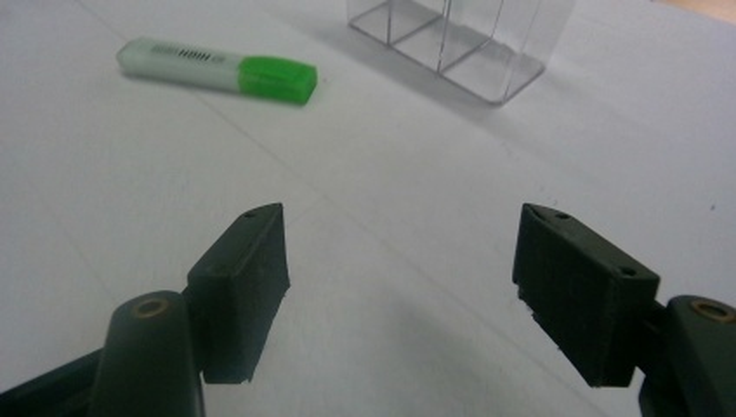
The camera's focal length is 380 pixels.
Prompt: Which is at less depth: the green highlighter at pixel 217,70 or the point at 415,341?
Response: The point at 415,341 is closer.

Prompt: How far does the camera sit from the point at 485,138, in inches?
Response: About 7.9 in from the camera.

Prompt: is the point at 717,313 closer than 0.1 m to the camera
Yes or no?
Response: yes

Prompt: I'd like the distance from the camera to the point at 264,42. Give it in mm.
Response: The depth is 255 mm.

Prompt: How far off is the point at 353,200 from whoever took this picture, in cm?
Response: Around 17.7 cm.

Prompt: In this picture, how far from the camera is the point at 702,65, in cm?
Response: 23.9 cm from the camera.

